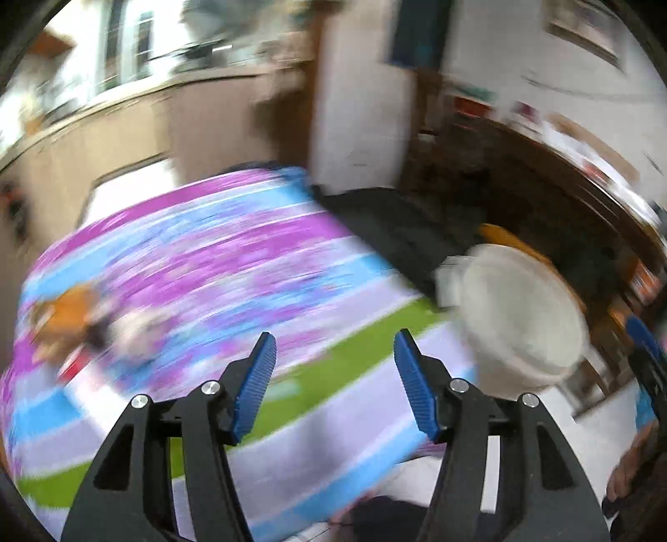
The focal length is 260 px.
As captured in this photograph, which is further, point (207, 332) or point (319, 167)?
point (319, 167)

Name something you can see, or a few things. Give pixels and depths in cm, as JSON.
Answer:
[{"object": "table", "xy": [234, 259], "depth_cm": 30.9}, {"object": "white bucket", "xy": [521, 309], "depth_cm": 41.0}]

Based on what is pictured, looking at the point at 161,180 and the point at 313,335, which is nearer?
the point at 313,335

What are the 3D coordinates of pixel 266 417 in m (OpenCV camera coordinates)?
(-0.058, 0.117, 0.183)

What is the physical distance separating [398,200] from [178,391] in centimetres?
132.6

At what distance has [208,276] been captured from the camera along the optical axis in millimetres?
282

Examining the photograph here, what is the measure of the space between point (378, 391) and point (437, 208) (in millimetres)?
1648

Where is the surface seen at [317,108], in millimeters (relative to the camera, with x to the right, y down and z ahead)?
(-77, -714, 925)

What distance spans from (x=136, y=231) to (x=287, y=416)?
0.375 metres

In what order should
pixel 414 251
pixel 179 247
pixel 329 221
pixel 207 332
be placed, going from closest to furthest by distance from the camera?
pixel 207 332 → pixel 179 247 → pixel 329 221 → pixel 414 251

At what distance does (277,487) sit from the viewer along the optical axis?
141 mm

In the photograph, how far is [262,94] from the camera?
34.31 inches

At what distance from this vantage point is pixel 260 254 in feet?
1.055

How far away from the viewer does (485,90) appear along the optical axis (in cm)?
115.3

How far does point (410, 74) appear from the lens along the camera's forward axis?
1062 mm

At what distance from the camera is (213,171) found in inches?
42.61

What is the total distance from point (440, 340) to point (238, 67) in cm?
125.5

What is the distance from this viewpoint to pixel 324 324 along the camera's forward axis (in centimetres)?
25.8
